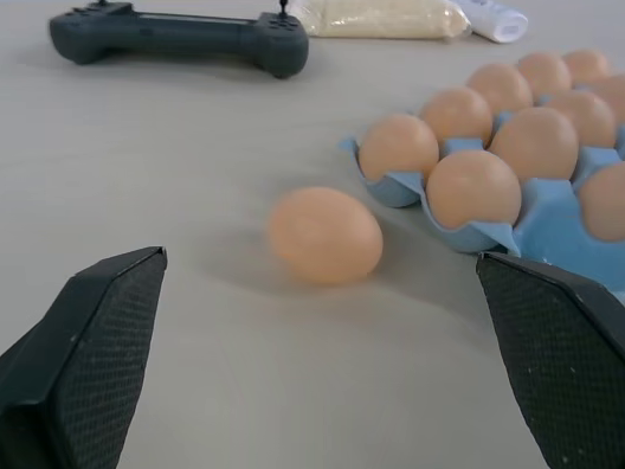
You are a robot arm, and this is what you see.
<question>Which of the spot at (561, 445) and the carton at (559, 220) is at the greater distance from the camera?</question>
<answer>carton at (559, 220)</answer>
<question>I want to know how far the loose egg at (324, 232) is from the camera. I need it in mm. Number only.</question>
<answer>178</answer>
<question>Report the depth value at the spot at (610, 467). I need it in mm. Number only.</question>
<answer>64</answer>
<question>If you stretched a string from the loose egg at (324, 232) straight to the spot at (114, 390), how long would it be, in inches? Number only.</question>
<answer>4.5</answer>
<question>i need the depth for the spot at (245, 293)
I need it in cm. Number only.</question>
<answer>18.9</answer>
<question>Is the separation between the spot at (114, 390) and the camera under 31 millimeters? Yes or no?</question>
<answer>No.</answer>
